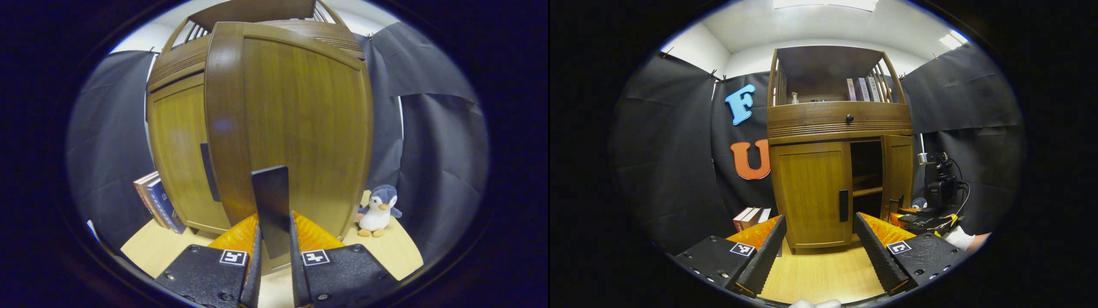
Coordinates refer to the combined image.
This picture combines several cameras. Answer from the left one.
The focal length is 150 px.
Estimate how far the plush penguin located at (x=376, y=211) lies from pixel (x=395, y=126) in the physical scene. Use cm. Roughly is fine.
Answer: About 21 cm
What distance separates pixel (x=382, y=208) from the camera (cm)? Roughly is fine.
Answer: About 8 cm
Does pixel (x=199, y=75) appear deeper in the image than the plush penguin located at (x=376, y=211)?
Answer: No
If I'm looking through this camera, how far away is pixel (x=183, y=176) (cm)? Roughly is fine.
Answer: About 8 cm
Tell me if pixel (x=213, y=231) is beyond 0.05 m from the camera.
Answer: Yes
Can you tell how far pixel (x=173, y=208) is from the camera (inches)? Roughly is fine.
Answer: About 4 in
